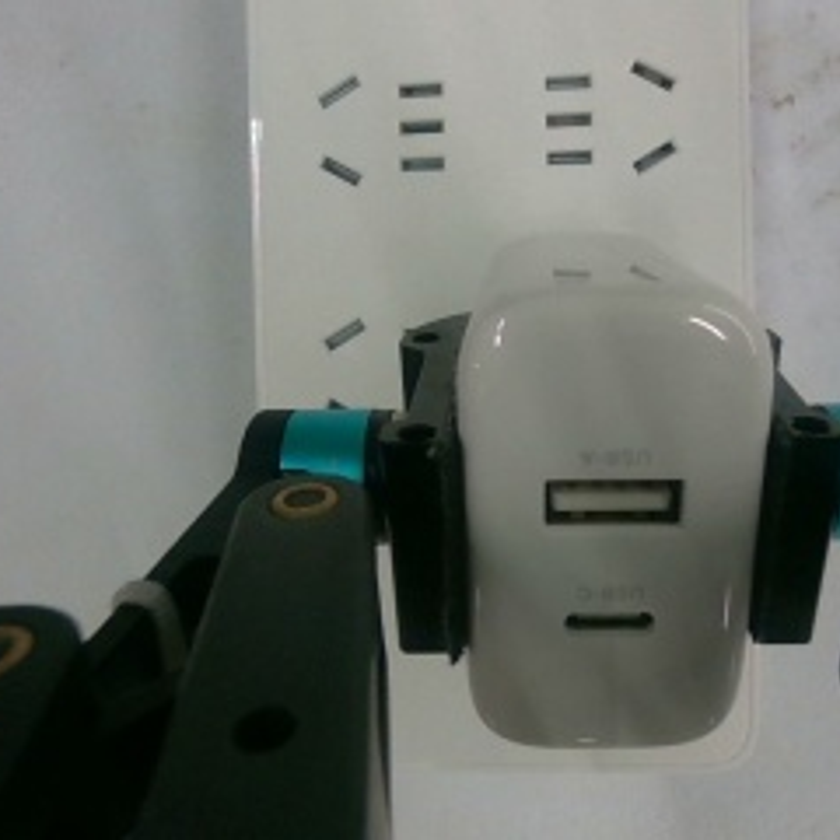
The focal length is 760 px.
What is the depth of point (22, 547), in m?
0.168
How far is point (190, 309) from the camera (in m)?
0.164
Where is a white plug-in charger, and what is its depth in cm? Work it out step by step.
Pixel: (617, 355)
Edges: (467, 489), (757, 489)
Span in pixels = 757 - 467 = 290 px
Physical span ≈ 3.2 cm
Distance from the camera = focal length · physical span / span in pixels = 760 · 3.2 / 290 = 8.4 cm
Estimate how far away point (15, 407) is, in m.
0.167
